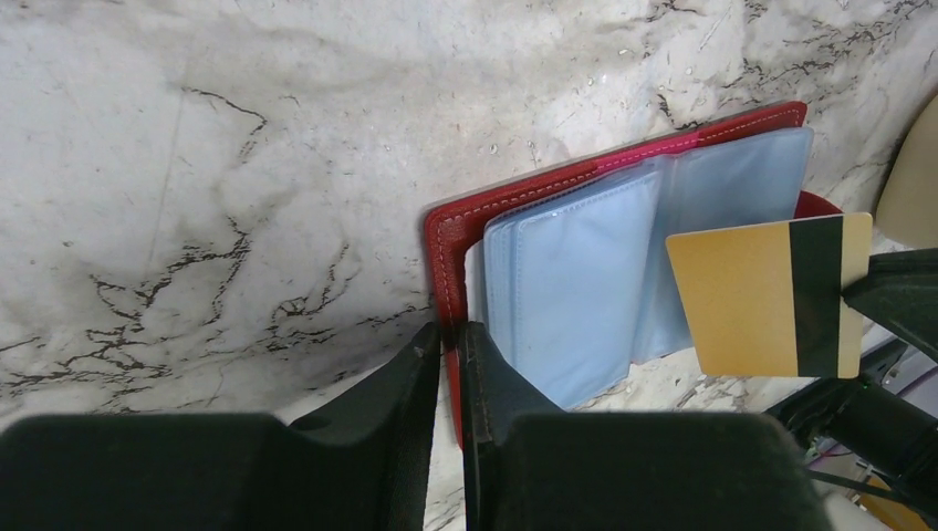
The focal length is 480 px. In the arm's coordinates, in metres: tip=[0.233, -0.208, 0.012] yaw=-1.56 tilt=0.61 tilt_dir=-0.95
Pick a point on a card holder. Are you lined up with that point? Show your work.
Card holder: pixel (584, 312)
Going straight down, the gripper lands at: (444, 324)
Offset right in the image ≈ 0.046 m
Offset up in the image ≈ -0.003 m
Image right, in the arm's axes = (cos(yaw), sin(yaw)) = (cos(-1.56), sin(-1.56)) = (0.011, -1.000)
Image up, in the arm's axes = (-sin(yaw), cos(yaw)) = (1.000, 0.011)
Move = offset right × image right + offset up × image up = 0.046 × (0.011, -1.000) + (-0.003) × (1.000, 0.011) = (-0.002, -0.046) m
New position = tip + move = (0.233, -0.208) + (-0.002, -0.046) = (0.231, -0.254) m
Length of the move = √((-0.002)² + (-0.046)²) = 0.046 m
Lined up (within 0.02 m)? 0.046 ≥ 0.02, so no
